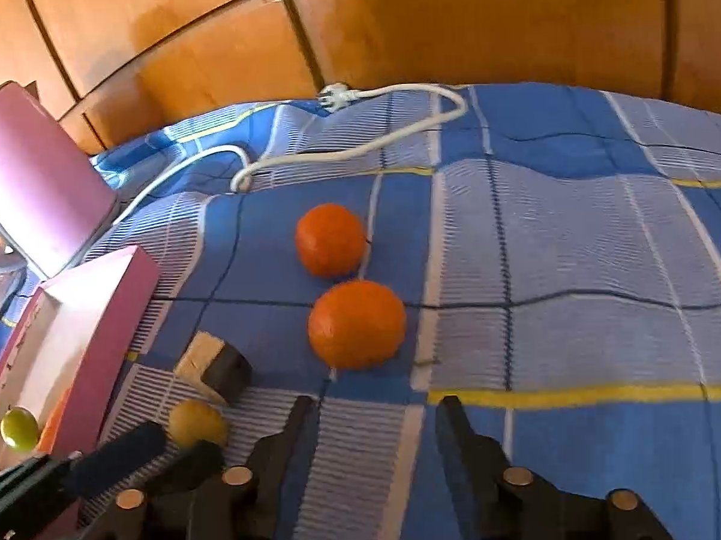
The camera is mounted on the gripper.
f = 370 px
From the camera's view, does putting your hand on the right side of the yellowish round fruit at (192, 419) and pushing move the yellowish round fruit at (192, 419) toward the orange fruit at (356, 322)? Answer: no
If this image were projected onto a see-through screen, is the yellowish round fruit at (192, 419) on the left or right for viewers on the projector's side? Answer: left
